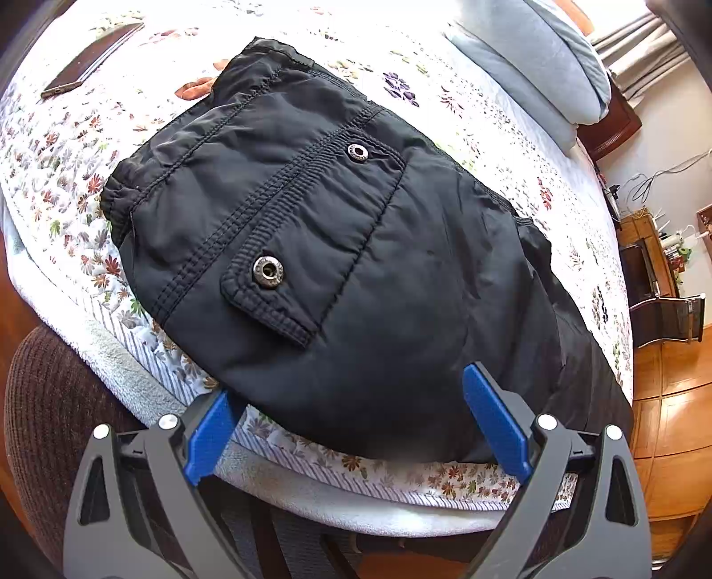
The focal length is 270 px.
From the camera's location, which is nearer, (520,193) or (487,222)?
(487,222)

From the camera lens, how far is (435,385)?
133mm

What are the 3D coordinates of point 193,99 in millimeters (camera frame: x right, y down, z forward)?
(-130, -152, 145)

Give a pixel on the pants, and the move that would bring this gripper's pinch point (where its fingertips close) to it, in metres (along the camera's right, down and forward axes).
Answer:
[338,250], offset (-0.008, -0.053, -0.015)

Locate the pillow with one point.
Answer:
[530, 58]

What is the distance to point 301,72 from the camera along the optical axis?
126 millimetres

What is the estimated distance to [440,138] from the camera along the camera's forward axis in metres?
0.309

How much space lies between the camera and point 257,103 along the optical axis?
0.113 metres

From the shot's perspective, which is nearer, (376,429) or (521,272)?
(376,429)

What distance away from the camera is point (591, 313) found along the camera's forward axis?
0.380 meters

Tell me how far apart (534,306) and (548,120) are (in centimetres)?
92.1

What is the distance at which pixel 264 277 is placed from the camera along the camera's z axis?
3.73 inches

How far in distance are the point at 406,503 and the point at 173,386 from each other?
7.18 inches

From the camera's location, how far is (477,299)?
16.6 centimetres

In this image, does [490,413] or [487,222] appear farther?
[487,222]

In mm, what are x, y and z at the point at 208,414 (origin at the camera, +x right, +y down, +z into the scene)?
(-49, 40, 72)

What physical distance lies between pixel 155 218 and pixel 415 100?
38.0 centimetres

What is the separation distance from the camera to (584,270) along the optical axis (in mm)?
426

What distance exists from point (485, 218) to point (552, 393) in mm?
174
